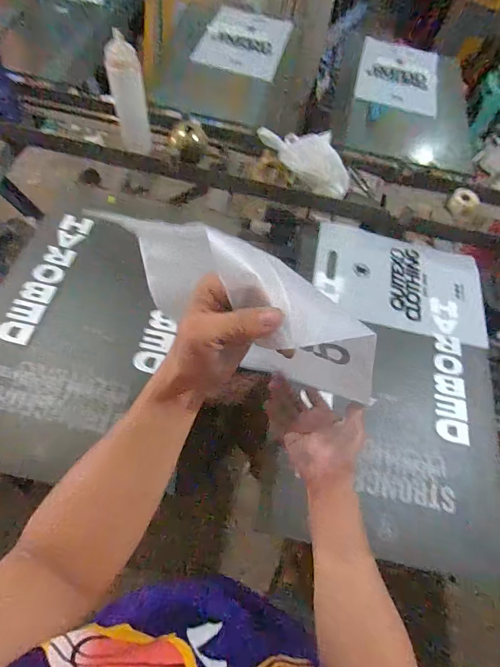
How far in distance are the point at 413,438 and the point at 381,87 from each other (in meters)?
1.06

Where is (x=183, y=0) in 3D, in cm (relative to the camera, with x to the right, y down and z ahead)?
(-29.9, -148.7, 165.8)

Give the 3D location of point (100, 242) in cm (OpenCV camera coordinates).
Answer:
(-33.3, -20.4, 82.9)

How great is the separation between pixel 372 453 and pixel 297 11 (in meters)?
2.02

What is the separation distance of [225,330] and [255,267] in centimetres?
5.0

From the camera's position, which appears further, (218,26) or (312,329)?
(218,26)

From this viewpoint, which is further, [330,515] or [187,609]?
[330,515]

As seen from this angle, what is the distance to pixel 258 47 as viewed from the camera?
3.827 ft

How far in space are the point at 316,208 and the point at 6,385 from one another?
29.08 inches

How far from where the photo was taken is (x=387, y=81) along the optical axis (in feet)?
3.76

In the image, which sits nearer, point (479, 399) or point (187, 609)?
point (187, 609)

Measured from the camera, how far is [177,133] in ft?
2.82

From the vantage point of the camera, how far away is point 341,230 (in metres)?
0.84

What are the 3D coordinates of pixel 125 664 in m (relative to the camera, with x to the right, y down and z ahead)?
(-0.084, 0.225, 0.252)

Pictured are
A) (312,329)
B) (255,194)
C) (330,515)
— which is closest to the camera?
(312,329)

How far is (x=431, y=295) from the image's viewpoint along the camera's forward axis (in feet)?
2.58

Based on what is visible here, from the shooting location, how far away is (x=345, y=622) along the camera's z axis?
0.39m

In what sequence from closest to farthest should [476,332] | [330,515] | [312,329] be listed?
[312,329] → [330,515] → [476,332]

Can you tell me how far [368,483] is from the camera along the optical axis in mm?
606

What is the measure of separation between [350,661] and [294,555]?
10.7 cm

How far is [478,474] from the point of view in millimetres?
630

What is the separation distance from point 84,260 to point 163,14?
1.58 m

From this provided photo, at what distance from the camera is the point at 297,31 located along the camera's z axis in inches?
69.75
